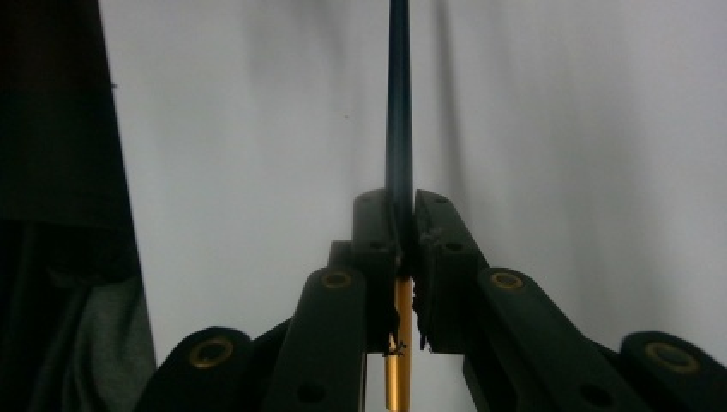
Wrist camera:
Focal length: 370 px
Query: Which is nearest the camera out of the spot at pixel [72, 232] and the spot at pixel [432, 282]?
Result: the spot at pixel [432, 282]
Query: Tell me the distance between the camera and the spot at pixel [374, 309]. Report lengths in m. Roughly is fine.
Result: 0.08 meters
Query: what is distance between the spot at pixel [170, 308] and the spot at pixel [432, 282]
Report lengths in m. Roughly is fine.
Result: 0.16 meters
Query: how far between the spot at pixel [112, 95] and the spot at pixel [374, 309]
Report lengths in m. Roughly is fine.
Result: 0.20 meters
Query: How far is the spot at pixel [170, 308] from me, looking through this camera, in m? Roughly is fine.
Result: 0.19 meters
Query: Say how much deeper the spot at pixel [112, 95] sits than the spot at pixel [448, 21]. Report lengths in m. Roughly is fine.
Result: 0.03 meters
